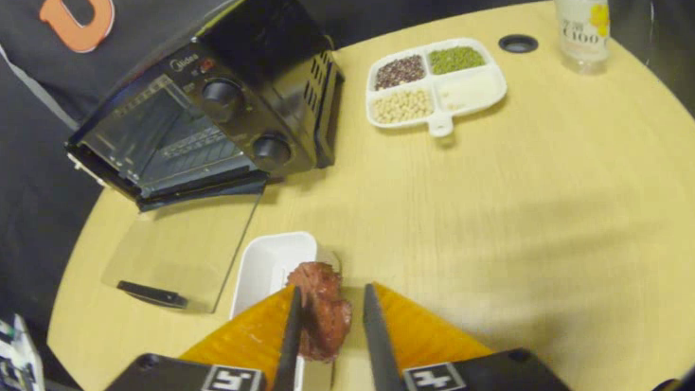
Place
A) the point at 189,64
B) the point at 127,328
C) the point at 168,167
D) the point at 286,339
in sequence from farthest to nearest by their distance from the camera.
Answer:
1. the point at 168,167
2. the point at 127,328
3. the point at 189,64
4. the point at 286,339

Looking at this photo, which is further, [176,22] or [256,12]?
[176,22]

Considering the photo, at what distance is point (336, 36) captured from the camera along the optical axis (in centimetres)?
52.1

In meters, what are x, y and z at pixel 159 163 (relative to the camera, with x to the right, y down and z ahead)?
(-0.287, -0.050, 0.400)

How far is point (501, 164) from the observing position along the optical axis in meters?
0.244

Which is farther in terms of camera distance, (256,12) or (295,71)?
(295,71)

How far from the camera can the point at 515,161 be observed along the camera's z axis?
239 millimetres

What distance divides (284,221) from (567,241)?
0.258 meters

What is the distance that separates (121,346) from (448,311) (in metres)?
0.409

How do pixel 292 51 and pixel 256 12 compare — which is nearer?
pixel 256 12

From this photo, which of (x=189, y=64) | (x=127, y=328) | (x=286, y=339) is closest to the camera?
(x=286, y=339)

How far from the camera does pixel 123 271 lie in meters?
0.359

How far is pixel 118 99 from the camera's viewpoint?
0.217 m

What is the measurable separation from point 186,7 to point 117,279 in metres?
0.625

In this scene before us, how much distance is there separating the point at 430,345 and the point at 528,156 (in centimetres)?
21.8

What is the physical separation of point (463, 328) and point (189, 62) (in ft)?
0.985

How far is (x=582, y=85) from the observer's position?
0.799 ft

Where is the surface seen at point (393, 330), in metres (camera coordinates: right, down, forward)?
(0.018, 0.061, 0.106)

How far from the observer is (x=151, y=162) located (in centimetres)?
41.5

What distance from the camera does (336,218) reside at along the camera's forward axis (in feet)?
0.920

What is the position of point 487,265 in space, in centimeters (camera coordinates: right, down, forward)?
(10.3, 6.1, 20.3)

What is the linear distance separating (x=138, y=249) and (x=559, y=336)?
0.509m

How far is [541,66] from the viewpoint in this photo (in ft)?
0.915
